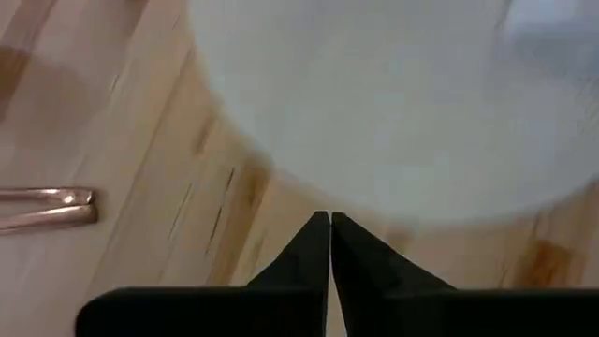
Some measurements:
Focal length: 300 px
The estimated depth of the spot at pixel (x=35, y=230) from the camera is 218 mm.
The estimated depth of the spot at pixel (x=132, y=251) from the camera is 216 mm.
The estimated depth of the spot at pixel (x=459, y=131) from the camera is 221 mm.
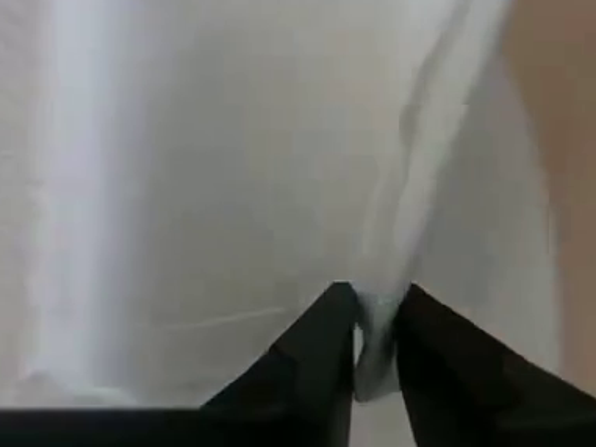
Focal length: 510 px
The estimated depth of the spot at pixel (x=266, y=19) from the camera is 135 mm.
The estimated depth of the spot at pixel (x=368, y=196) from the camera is 142 mm.
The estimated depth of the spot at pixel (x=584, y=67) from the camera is 153 mm.
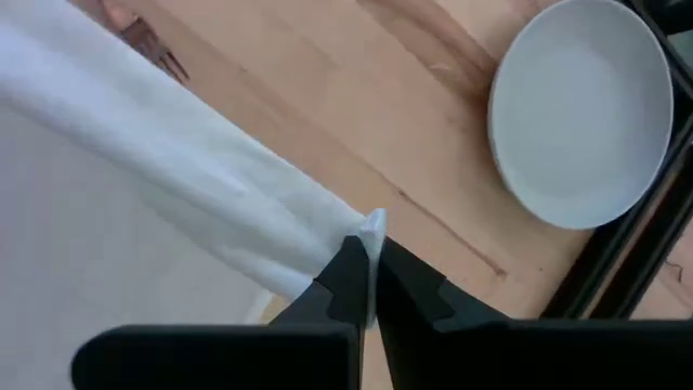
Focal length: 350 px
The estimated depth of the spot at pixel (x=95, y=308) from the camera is 241 mm.
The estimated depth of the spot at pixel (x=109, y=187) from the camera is 236 mm.
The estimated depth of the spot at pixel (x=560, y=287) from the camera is 345 mm.
